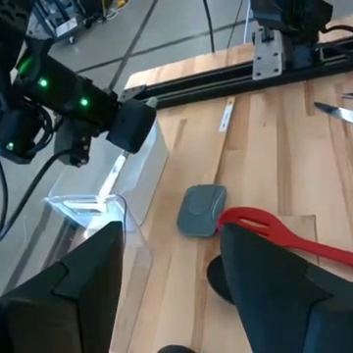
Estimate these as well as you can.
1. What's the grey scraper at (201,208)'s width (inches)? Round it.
I'd estimate 2 in.
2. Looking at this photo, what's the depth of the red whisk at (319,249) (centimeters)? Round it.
About 34 cm.
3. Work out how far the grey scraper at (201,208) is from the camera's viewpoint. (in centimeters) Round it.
It's 45 cm away.
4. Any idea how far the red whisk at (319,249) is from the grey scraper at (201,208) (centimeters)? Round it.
About 16 cm.
